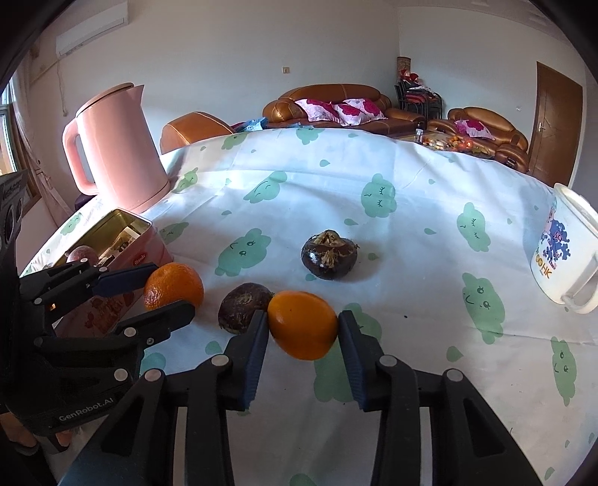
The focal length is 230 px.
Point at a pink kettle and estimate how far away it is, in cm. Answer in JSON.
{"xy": [120, 150], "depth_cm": 24.6}
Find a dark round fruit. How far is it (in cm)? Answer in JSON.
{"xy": [244, 306], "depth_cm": 13.9}
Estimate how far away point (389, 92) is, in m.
3.058
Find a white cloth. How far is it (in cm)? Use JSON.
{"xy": [410, 232], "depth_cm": 21.3}
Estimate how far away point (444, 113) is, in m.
2.774
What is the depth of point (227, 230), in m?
0.242
